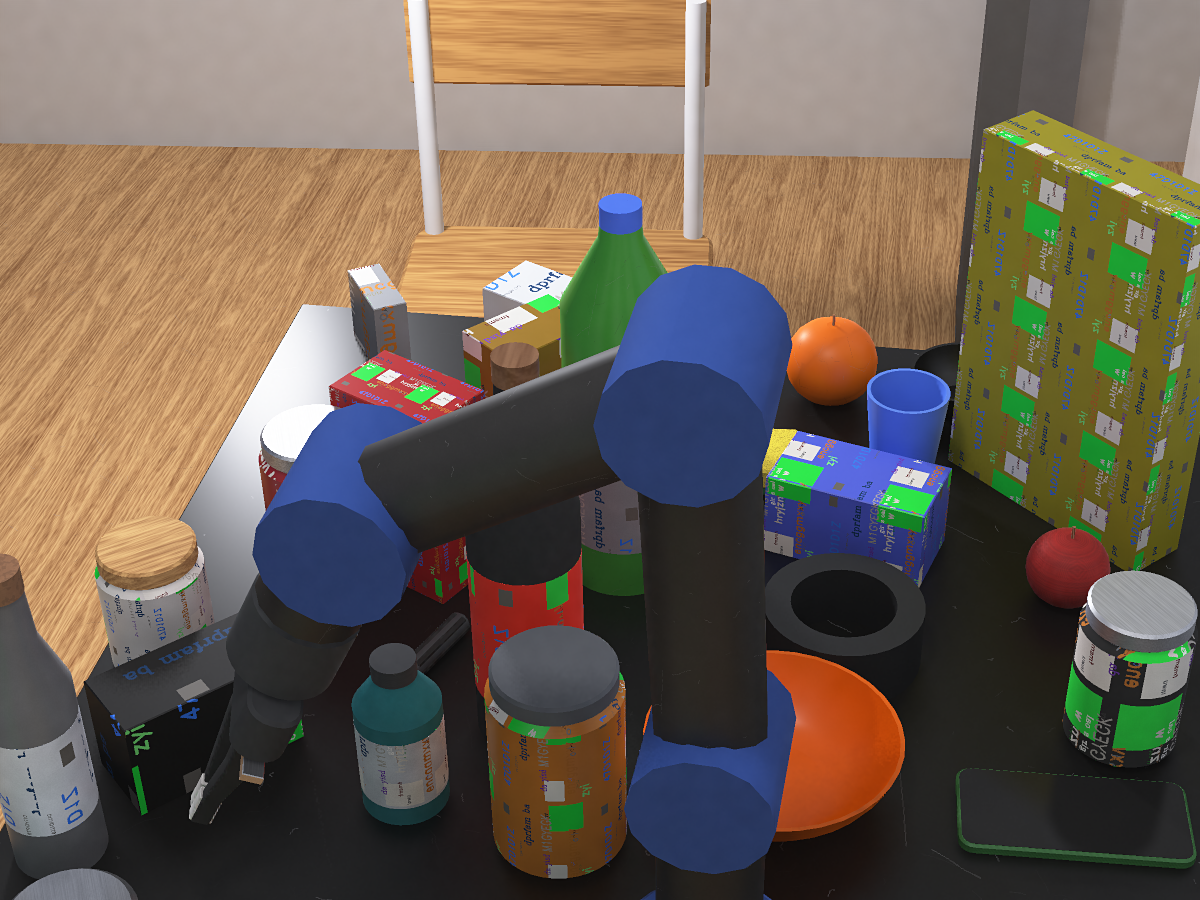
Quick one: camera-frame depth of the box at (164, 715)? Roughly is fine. 1.3 m, roughly.
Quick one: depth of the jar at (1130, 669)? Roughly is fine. 1.3 m, roughly.
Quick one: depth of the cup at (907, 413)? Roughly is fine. 1.5 m, roughly.
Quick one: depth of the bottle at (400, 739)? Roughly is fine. 1.2 m, roughly.
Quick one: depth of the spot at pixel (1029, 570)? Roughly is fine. 1.4 m, roughly.
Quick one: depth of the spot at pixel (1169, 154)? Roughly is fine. 4.0 m, roughly.
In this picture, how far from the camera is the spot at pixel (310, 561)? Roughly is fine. Roughly 1.0 m.
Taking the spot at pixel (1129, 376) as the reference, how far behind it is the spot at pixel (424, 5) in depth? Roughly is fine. That's about 1.2 m.
